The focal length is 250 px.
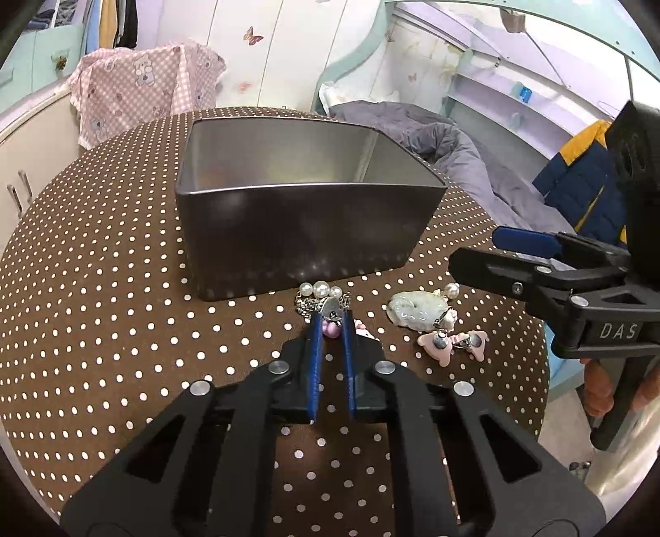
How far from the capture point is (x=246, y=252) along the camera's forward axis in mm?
113

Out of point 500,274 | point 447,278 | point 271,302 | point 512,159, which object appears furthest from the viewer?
point 512,159

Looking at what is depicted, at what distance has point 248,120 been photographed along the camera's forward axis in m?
0.15

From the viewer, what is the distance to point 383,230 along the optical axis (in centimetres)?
13.9

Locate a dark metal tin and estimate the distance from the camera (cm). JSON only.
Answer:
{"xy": [305, 231], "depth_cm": 11.9}

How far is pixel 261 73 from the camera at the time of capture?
1.25 metres

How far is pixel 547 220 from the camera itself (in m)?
0.78

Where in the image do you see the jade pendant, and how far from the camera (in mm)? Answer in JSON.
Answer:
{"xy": [417, 310], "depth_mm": 144}

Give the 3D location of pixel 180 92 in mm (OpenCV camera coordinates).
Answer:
(-518, -560, 627)

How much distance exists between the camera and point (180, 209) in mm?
84

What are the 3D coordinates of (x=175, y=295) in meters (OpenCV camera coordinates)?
(-0.085, 0.021, 0.120)

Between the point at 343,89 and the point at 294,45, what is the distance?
466mm

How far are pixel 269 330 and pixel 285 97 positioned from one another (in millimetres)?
1714

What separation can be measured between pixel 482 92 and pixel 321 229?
7.015ft

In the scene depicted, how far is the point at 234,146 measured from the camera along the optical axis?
0.16 metres

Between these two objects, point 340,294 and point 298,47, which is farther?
point 298,47

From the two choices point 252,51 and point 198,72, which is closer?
point 198,72

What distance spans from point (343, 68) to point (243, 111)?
1449mm

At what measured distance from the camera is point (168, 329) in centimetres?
10.6

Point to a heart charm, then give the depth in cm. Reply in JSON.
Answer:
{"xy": [332, 308], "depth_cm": 13.6}
